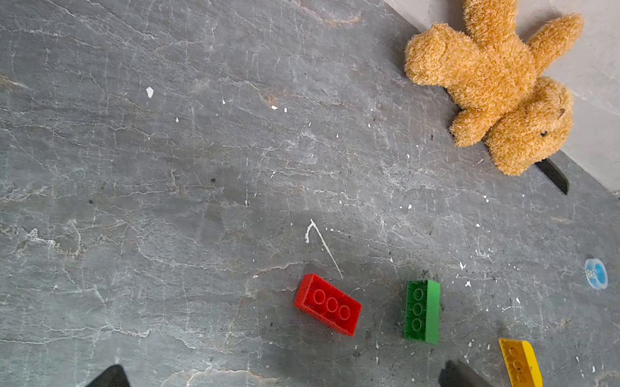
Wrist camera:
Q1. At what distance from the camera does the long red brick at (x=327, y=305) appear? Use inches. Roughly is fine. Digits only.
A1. 12

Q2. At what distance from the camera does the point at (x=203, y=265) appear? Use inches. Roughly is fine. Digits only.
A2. 11

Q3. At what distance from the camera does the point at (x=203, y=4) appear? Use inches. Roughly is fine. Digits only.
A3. 14

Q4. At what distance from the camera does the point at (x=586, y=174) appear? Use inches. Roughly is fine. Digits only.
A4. 29

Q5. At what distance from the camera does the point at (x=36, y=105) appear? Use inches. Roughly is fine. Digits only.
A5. 10

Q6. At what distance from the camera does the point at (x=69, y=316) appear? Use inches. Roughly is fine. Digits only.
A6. 9

